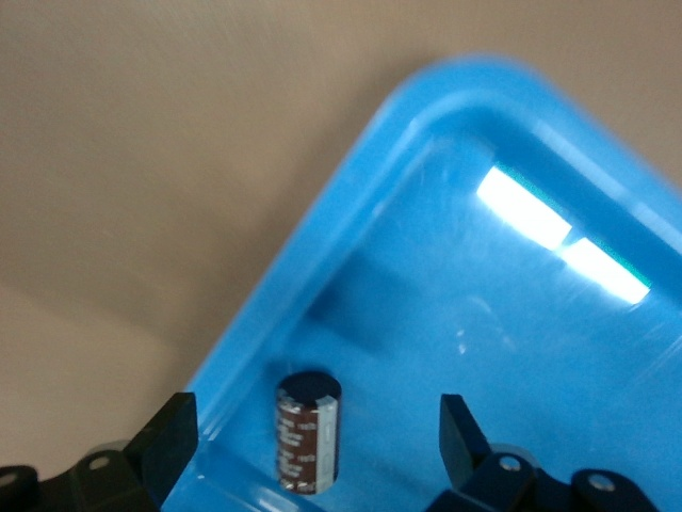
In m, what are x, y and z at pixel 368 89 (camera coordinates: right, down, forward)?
(0.009, -0.067, 0.161)

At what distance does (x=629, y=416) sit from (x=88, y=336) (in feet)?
0.858

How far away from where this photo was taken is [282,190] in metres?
0.174

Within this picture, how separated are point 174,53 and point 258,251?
0.280 ft

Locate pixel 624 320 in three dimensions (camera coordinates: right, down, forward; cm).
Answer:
(12.3, 2.6, 17.9)

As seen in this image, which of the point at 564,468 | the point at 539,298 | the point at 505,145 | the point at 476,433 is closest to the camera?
the point at 476,433

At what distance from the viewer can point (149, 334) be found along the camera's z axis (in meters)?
0.198

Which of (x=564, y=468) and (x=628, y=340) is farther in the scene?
(x=564, y=468)

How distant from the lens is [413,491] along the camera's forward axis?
0.212m

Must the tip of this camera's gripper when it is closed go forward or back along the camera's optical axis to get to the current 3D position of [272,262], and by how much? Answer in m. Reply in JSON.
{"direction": "forward", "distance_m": 0.019}

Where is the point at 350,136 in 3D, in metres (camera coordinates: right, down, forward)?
(0.002, -0.050, 0.167)

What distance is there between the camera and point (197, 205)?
0.178m

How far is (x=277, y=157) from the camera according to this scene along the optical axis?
0.171 metres

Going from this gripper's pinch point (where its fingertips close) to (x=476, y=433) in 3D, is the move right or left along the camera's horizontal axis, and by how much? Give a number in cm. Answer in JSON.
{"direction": "right", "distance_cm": 4.9}

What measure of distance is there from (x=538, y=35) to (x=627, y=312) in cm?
12.0

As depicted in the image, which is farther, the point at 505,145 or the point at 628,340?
the point at 628,340

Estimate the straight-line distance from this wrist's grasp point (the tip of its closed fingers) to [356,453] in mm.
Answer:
57

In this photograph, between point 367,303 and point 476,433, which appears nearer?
point 476,433

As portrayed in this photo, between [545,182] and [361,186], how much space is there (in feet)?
0.243

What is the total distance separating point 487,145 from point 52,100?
6.98 inches

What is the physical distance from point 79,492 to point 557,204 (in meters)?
0.180

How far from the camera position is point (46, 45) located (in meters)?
0.163

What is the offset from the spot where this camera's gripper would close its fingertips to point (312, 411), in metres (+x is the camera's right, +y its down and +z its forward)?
(-0.002, -0.002, 0.002)

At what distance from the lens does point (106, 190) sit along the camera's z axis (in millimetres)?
179

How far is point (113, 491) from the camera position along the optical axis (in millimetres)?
89

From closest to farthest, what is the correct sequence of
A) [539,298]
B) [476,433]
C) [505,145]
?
[476,433]
[505,145]
[539,298]

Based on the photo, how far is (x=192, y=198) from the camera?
178 millimetres
